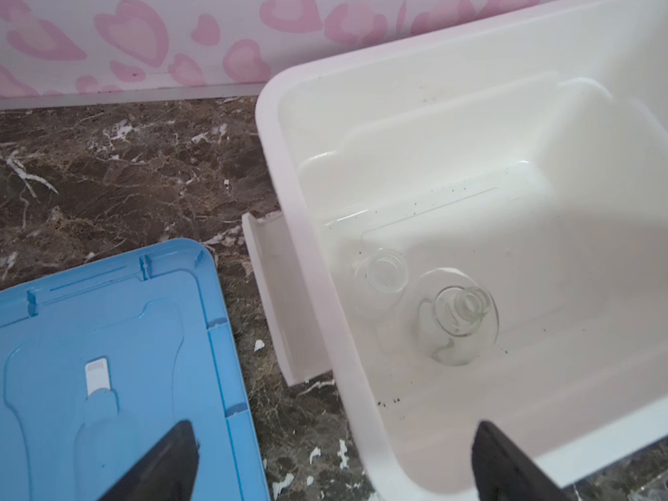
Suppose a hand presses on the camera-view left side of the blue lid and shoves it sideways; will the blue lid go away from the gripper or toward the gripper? toward the gripper
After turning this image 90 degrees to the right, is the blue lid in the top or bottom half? top
